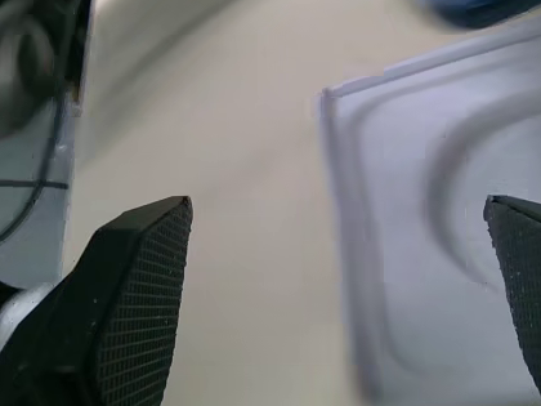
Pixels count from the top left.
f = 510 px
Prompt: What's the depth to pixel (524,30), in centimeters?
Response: The depth is 15.2 centimeters.

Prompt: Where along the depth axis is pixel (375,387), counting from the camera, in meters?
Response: Around 0.124 meters.

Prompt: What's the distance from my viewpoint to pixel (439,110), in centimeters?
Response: Somewhere near 15.6 centimeters.

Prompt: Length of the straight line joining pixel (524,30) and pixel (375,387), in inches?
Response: That's roughly 4.6 inches.

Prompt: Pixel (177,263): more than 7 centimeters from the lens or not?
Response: Yes

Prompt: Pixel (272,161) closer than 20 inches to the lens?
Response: Yes

